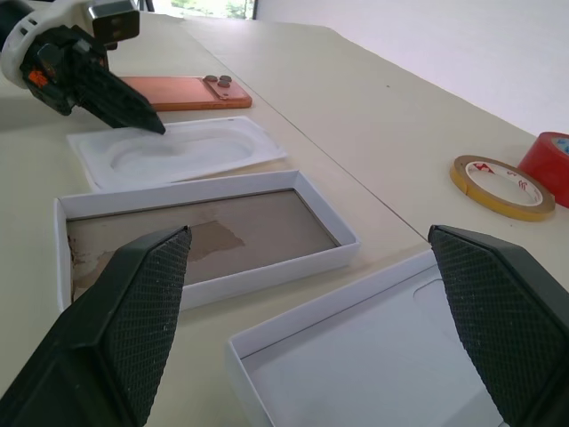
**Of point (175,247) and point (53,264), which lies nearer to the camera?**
Point (175,247).

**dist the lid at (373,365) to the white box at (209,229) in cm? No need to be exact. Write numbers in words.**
Fourteen centimetres.

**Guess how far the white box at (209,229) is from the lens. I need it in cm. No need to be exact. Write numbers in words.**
Twenty-five centimetres.

